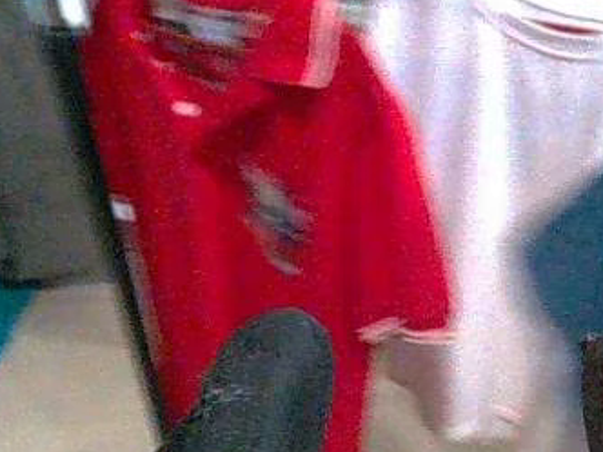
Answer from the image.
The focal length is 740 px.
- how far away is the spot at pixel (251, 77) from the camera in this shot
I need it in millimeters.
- 558 millimeters
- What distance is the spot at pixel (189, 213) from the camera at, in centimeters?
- 66.3 centimeters
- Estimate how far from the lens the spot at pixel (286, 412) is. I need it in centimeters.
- 7.2 centimeters
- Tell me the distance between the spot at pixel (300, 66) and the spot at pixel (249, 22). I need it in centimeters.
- 6.2 centimeters
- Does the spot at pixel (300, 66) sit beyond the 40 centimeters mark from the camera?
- yes
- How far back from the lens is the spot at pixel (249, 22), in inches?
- 22.0 inches
